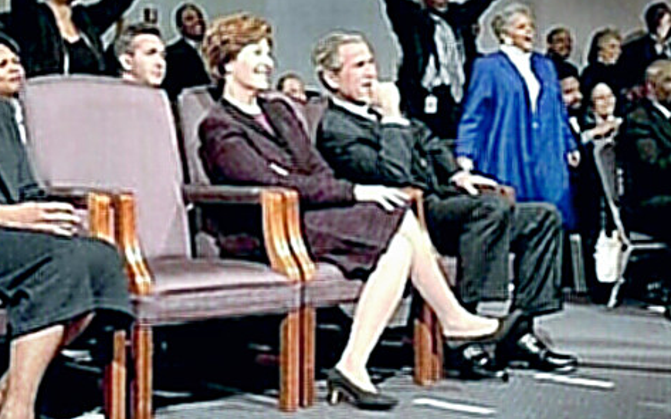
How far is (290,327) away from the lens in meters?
4.11

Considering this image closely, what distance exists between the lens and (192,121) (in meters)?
4.38

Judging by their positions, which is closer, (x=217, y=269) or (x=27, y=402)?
(x=27, y=402)

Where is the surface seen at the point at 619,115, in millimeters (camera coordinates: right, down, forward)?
(1416, -468, 7803)

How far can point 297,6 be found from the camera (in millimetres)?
9986

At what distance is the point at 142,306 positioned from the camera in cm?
367

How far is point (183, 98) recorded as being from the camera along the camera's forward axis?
442cm

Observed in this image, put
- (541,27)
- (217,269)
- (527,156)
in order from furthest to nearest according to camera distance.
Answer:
(541,27) > (527,156) > (217,269)

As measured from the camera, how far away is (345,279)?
425 centimetres

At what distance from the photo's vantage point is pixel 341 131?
464cm

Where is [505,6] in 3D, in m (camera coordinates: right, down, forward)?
(0.99, -1.19, 9.08)

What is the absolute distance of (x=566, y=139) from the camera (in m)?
6.37

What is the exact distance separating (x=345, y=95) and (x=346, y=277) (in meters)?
0.66

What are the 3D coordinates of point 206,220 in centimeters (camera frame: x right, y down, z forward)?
(-36, 3, 430)

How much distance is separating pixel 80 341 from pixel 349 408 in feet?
2.51

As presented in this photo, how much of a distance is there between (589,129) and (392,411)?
3.74 m

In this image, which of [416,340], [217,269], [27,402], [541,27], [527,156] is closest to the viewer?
[27,402]

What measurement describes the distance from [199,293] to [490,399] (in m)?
1.02

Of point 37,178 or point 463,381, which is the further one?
point 463,381

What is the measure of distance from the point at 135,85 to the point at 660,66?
315 centimetres

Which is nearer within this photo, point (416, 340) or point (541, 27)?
point (416, 340)

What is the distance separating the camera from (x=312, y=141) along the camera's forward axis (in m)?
4.66

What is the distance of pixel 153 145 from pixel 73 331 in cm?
89
